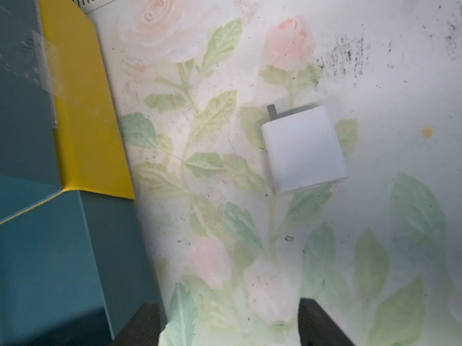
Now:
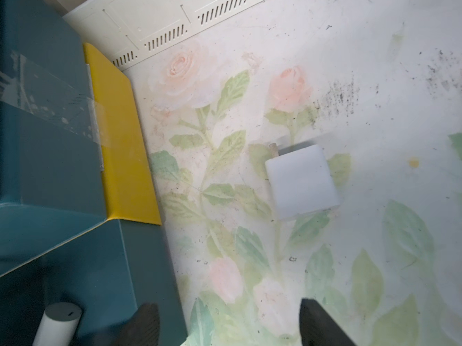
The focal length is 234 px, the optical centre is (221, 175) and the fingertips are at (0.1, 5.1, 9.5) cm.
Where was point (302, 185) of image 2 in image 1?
[305, 153]
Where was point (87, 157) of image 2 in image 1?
[31, 108]
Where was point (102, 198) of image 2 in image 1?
[55, 163]
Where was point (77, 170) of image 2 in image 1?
[16, 122]
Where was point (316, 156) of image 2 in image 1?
[323, 119]
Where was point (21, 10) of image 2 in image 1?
out of view
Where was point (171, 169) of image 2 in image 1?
[147, 134]
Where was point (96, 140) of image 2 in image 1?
[45, 88]
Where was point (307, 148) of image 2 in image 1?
[312, 110]
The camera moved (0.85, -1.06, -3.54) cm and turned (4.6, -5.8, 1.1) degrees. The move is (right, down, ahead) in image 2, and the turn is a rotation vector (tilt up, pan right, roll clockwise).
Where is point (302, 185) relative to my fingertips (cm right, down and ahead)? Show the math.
Same point in image 1: (305, 153)
Lens distortion: small
With the camera's turn undone = (305, 153) rotated by (-4.6, 5.8, -1.1) degrees = (332, 169)
Shift in x = 332 - 302 = 30 px
Pixels from centre = 332 - 221 = 111 px
Depth = (focal length · move right - pixels from centre · move ahead) / shift = (234 · 0.85 - 111 · (-3.54)) / 30 = (198.9 - (-392.94)) / 30 = 591.84 / 30 = 19.7 cm
Right of the camera = (x - centre x) · depth / focal length = (302 - 221) · 19.7 / 234 = 6.8 cm
Down from the camera = (y - centre y) · depth / focal length = (185 - 175) · 19.7 / 234 = 0.8 cm
From the fingertips = (right, down, depth) - fingertips = (6.8, 0.8, 19.7) - (0.1, 5.1, 9.5) = (6.7, -4.3, 10.2) cm
Between the fingers? no
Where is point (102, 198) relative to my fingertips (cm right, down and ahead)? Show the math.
Same point in image 1: (55, 163)
Lens distortion: small
With the camera's turn undone = (55, 163) rotated by (-4.6, 5.8, -1.1) degrees = (88, 185)
Shift in x = 88 - 102 = -14 px
Pixels from centre = 88 - 221 = -133 px
Depth = (focal length · move right - pixels from centre · move ahead) / shift = (234 · 0.85 - (-133) · (-3.54)) / (-14) = (198.9 - 470.82) / (-14) = -271.92 / (-14) = 19.4 cm
Right of the camera = (x - centre x) · depth / focal length = (102 - 221) · 19.4 / 234 = -9.9 cm
Down from the camera = (y - centre y) · depth / focal length = (198 - 175) · 19.4 / 234 = 1.9 cm
From the fingertips = (right, down, depth) - fingertips = (-9.9, 1.9, 19.4) - (0.1, 5.1, 9.5) = (-10.0, -3.2, 9.9) cm
Between the fingers? no
